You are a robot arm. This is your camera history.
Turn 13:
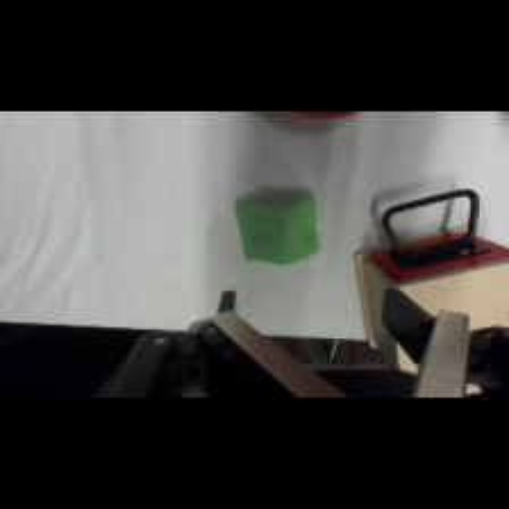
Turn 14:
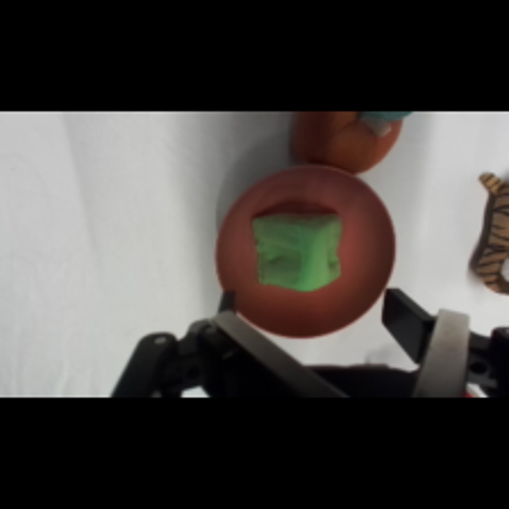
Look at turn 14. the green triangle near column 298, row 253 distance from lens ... 29 centimeters
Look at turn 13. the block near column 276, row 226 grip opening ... 9 centimeters
